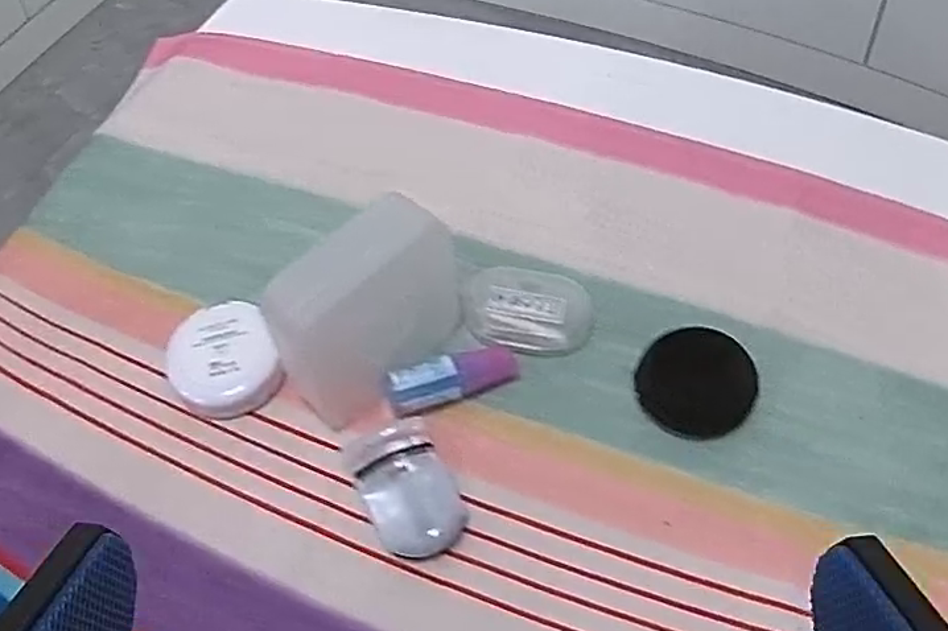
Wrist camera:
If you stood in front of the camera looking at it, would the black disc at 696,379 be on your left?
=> yes
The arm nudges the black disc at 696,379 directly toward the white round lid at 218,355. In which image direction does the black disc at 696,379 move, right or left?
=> left
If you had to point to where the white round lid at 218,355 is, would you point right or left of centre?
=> left
